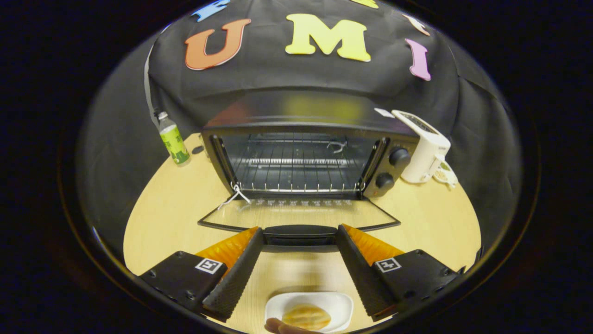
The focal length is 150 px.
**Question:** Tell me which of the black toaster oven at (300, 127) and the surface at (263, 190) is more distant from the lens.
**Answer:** The surface at (263, 190).

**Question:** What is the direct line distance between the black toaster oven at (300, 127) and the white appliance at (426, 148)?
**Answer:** About 30.5 centimetres.

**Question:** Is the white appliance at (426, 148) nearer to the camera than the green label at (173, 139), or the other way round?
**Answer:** The white appliance.

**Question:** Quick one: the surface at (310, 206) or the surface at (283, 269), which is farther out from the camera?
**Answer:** The surface at (310, 206).

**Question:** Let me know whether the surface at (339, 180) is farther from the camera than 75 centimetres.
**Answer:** No.

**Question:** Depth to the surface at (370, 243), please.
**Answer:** About 10.0 centimetres.

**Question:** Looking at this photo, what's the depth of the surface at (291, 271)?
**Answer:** About 19.6 centimetres.

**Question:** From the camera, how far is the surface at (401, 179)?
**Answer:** About 36.5 centimetres.

